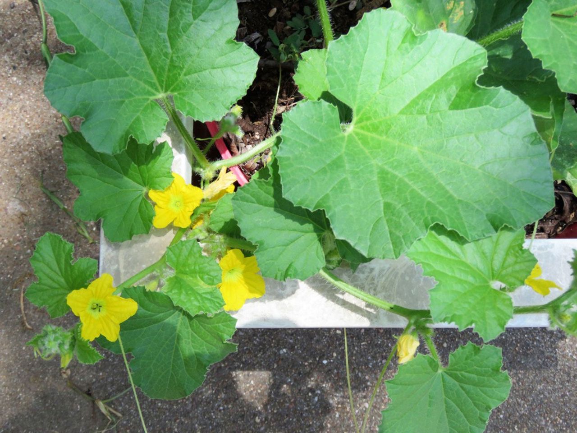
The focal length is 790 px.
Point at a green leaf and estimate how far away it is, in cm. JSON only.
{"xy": [412, 141], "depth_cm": 49.0}
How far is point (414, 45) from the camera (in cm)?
48.6
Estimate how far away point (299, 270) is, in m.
0.512
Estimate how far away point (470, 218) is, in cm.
47.9
